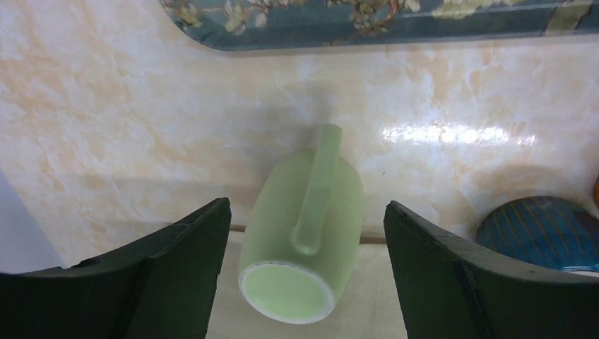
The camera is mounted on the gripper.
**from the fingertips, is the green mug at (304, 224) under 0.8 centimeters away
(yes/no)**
no

